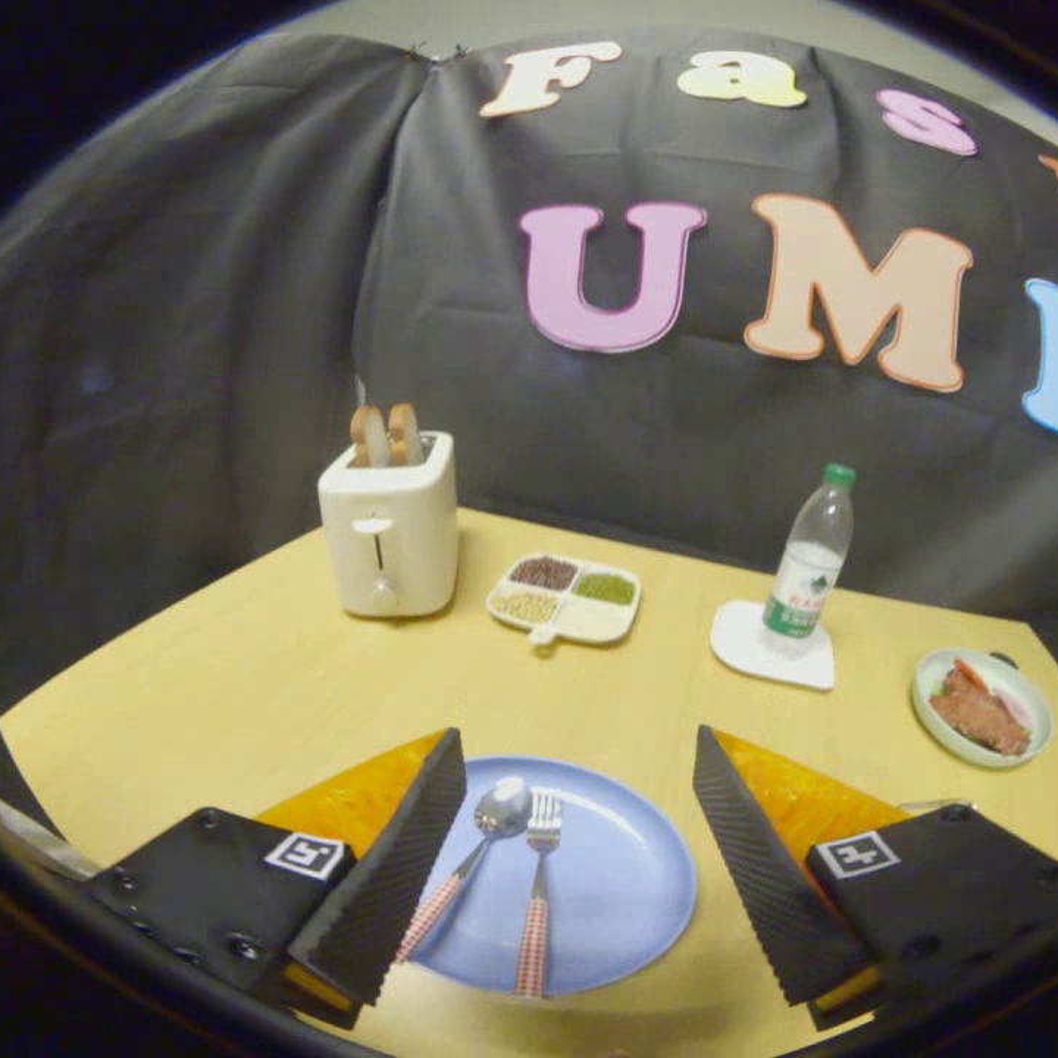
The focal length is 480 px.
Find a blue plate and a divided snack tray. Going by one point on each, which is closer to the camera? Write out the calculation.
Blue plate: at (620, 872), depth ≈ 23.8 cm
Divided snack tray: at (542, 600), depth ≈ 51.7 cm
Comparison: 23.8 < 51.7
Closer to the camera: blue plate
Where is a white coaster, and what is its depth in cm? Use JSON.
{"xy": [783, 659], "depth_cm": 47.1}
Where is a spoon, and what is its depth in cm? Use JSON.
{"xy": [503, 810], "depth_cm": 27.4}
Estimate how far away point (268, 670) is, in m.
0.367
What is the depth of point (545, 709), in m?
0.386
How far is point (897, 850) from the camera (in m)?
0.058
